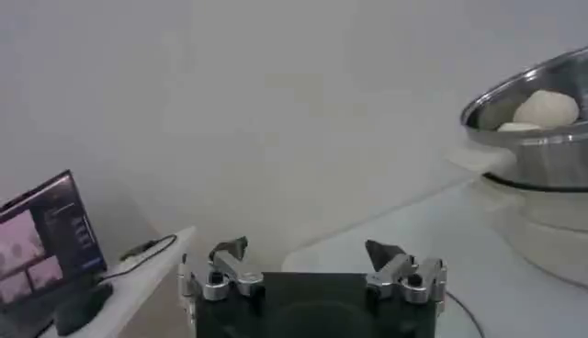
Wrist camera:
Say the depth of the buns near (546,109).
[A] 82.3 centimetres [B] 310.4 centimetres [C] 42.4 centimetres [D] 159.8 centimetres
C
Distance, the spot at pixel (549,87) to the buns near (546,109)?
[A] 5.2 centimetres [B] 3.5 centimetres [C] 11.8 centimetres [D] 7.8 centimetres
D
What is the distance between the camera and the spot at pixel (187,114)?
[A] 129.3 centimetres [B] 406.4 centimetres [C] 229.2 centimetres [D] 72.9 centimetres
D
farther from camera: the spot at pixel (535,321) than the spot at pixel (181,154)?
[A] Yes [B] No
B
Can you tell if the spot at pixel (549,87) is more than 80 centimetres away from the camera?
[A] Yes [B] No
B
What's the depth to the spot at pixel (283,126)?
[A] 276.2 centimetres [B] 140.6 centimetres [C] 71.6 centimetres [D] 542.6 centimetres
C
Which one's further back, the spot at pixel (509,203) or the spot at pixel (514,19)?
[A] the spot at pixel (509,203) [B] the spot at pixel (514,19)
B
